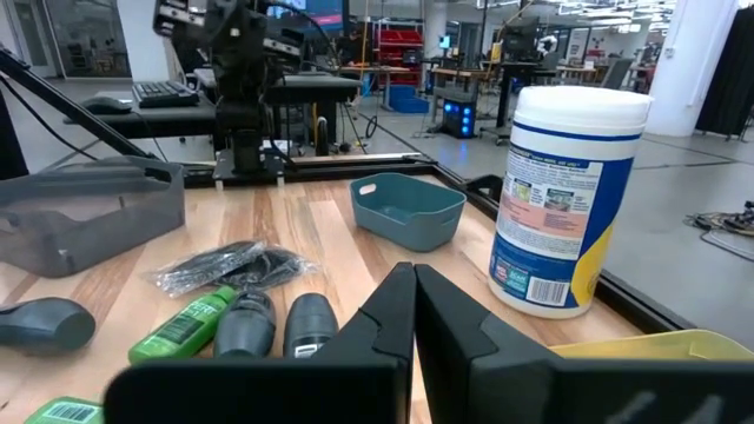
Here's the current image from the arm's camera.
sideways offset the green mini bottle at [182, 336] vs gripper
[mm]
167 mm to the left.
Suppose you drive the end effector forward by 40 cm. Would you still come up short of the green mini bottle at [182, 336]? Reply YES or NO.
NO.
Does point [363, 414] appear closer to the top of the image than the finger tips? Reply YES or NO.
NO.
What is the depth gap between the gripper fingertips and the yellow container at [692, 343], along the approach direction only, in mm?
About 120 mm.
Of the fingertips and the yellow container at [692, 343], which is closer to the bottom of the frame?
The yellow container at [692, 343].
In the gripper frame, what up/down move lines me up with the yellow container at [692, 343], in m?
0.120 m down.
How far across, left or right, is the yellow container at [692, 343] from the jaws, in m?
0.208 m to the right.
